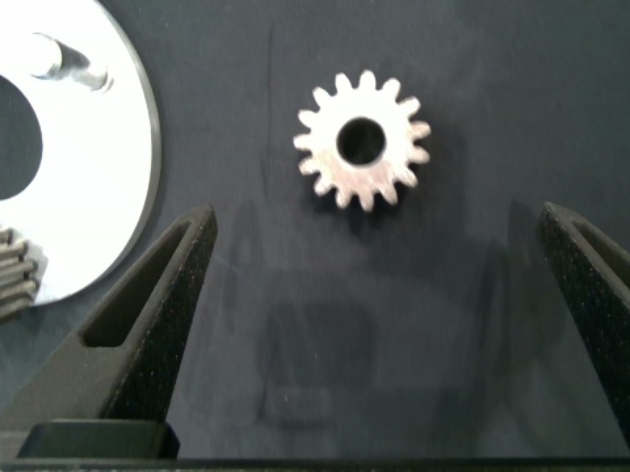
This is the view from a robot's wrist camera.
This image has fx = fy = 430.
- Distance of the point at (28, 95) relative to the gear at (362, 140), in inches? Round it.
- ~5 in
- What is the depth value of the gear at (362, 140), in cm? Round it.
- ~15 cm
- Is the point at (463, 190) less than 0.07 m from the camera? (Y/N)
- N
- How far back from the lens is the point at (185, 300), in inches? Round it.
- ~4 in
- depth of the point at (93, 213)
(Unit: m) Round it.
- ~0.17 m
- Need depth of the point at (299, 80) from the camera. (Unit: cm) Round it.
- ~16 cm
